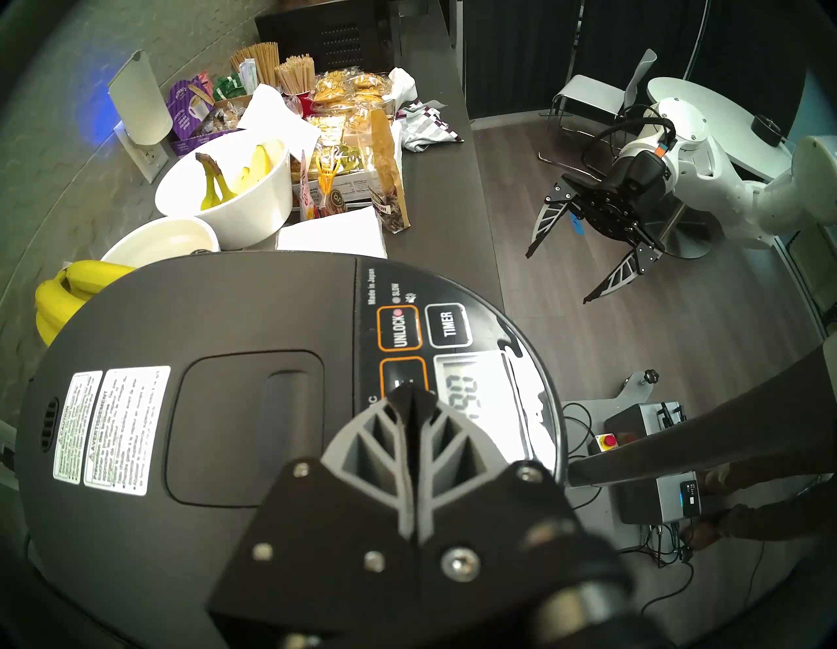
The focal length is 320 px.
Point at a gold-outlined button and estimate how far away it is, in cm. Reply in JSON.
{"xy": [400, 378], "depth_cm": 12.1}
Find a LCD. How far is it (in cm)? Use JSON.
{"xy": [468, 390], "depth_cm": 12.1}
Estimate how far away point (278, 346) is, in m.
0.127
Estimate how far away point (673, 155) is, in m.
0.321
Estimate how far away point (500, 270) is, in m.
1.606
